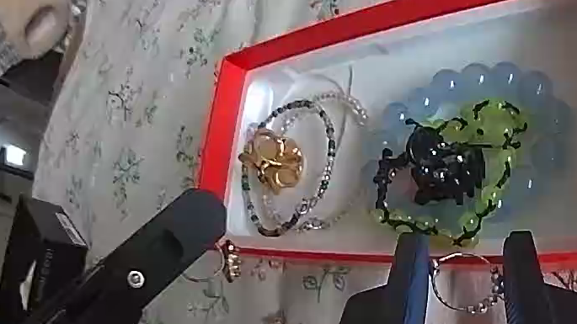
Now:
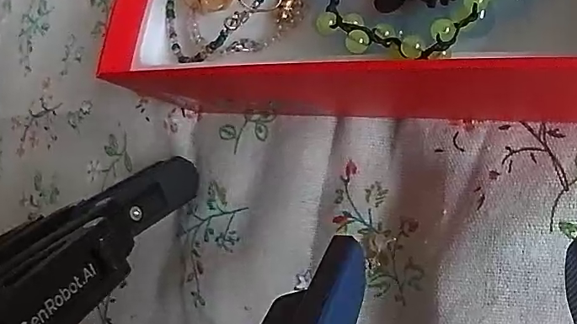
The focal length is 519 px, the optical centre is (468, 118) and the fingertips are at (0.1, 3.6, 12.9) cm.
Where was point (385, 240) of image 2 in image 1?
out of view
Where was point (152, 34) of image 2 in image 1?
[235, 206]
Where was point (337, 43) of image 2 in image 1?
[388, 227]
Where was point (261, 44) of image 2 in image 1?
[328, 222]
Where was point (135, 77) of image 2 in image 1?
[224, 243]
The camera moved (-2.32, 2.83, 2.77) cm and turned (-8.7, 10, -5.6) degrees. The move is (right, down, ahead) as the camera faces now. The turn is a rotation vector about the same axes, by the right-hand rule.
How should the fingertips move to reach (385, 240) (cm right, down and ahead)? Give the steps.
Match in image 1: out of view, so can't triangulate
Depth ~ 16.3 cm
Right of the camera = (x - centre x) * depth / focal length = (385 - 468) * 16.3 / 519 = -2.6 cm
Down from the camera = (y - centre y) * depth / focal length = (240 - 118) * 16.3 / 519 = 3.8 cm
From the fingertips = (right, down, depth) - fingertips = (-2.6, 3.8, 16.3) - (0.1, 3.6, 12.9) = (-2.7, 0.2, 3.4) cm
Is that point where the fingertips would close? no
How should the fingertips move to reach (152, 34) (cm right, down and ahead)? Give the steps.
Match in image 1: (235, 206)
Lens distortion: too large to triangulate
Depth ~ 16.6 cm
Right of the camera ~ -11.8 cm
Down from the camera ~ -3.1 cm
From the fingertips = (right, down, depth) - fingertips = (-11.8, -3.1, 16.6) - (0.1, 3.6, 12.9) = (-11.9, -6.7, 3.7) cm
Is that point where the fingertips would close? no
